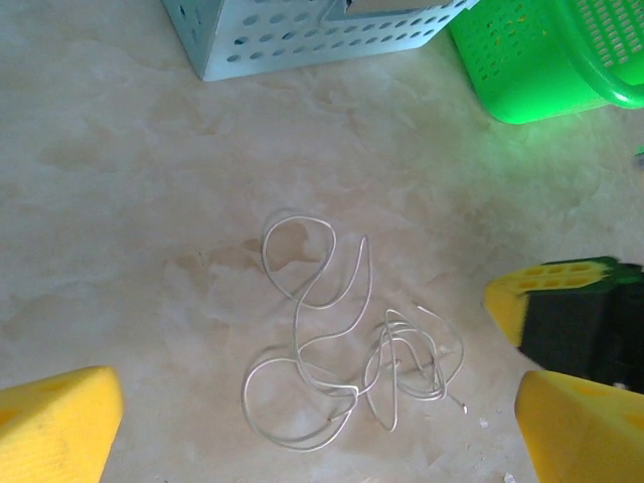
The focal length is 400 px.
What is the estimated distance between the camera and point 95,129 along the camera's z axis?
0.649 ft

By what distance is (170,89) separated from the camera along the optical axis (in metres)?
0.220

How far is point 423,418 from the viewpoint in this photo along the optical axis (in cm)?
23.9

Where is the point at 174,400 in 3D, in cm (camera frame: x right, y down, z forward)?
(-6.6, 7.3, 18.4)

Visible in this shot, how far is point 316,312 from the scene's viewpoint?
22.6cm

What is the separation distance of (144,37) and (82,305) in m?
0.151

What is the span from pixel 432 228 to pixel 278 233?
11.5 cm

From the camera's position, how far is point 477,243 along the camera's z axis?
294 millimetres

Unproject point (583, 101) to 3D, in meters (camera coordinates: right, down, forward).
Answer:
(0.189, -0.102, 0.277)

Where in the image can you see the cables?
(356, 389)

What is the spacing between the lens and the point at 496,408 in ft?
0.869

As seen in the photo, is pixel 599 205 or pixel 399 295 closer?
pixel 399 295

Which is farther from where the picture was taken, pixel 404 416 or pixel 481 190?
pixel 481 190

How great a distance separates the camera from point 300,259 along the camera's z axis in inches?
9.03

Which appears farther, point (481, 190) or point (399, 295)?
point (481, 190)

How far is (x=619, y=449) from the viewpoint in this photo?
0.213ft

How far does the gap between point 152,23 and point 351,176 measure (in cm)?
14.7

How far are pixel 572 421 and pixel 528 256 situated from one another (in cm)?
27.0
